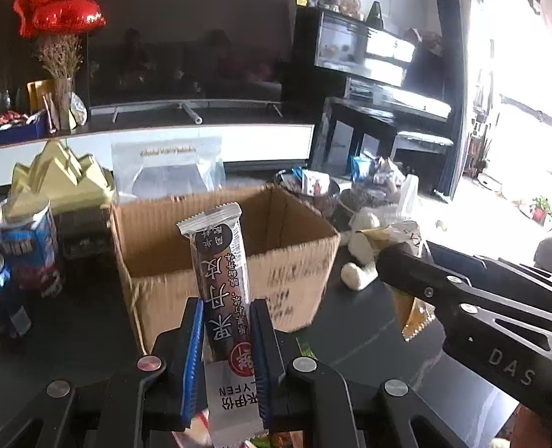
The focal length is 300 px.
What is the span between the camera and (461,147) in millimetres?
1941

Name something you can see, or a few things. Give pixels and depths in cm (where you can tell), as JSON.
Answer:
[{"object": "open cardboard box", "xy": [279, 251]}, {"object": "long dark snack bar", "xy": [222, 284], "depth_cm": 12.4}]

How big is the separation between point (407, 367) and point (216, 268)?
37.4cm

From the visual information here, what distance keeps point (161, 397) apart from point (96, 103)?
1.68m

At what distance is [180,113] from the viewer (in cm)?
148.6

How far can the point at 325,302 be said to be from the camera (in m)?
0.46

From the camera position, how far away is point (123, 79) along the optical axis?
130.8cm

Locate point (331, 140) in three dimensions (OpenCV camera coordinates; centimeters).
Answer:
(44.7, -64.5, 228.0)

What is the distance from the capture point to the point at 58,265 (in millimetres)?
351

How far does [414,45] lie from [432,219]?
2.00 meters

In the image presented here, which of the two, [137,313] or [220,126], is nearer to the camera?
[137,313]

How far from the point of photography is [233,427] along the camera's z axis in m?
0.10

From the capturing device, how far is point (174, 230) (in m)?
0.38

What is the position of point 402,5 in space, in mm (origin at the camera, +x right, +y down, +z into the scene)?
(1146, -1802, 1871)

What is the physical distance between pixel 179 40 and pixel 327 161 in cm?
140.3

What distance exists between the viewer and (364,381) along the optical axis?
34.3 centimetres

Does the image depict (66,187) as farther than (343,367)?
Yes

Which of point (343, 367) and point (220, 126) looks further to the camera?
point (220, 126)
